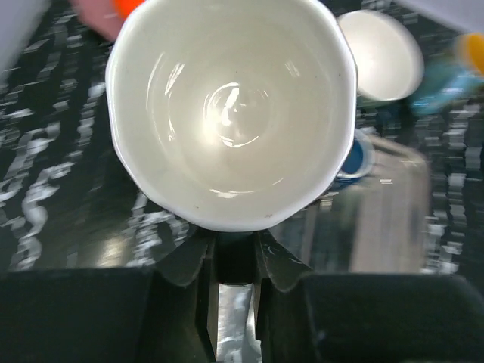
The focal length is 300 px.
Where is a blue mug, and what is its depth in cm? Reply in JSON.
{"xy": [454, 73], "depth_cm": 43.7}
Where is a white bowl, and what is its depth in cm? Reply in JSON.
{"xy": [232, 94], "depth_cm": 11.5}
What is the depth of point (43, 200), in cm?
35.6
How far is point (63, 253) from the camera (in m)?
0.349
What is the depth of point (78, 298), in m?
0.032
